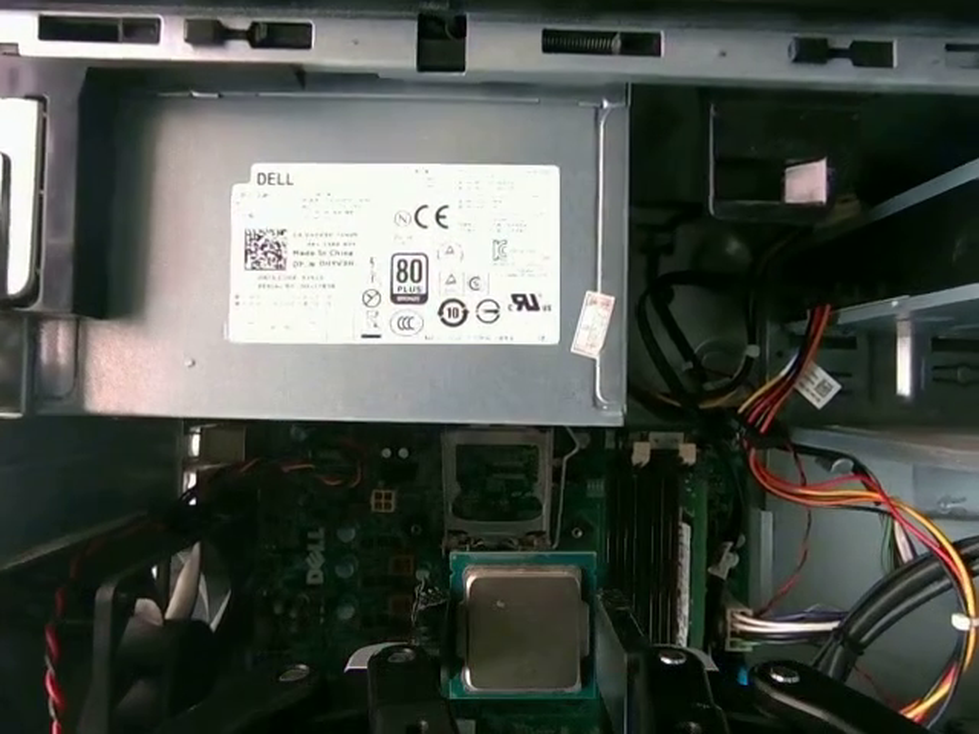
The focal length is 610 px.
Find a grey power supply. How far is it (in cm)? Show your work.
Pixel: (352, 246)
Edge pixels: (113, 244), (625, 254)
Apparent span = sqrt((625 - 113)^2 + (254 - 244)^2) = 512 px
Physical span ≈ 12.1 cm
Distance from the camera = focal length * physical span / apparent span = 610 * 12.1 / 512 = 14.4 cm
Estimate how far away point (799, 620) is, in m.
0.24
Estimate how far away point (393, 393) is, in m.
0.14
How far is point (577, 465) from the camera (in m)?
0.28
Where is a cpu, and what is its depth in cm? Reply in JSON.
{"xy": [525, 626], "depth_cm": 15.2}
